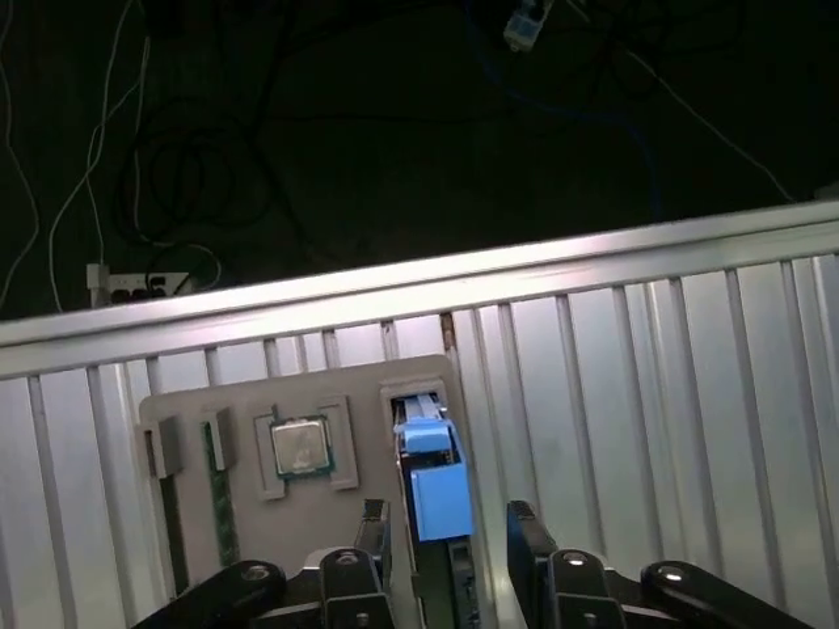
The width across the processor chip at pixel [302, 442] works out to 3.4 centimetres.
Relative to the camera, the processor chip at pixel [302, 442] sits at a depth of 32.5 centimetres.
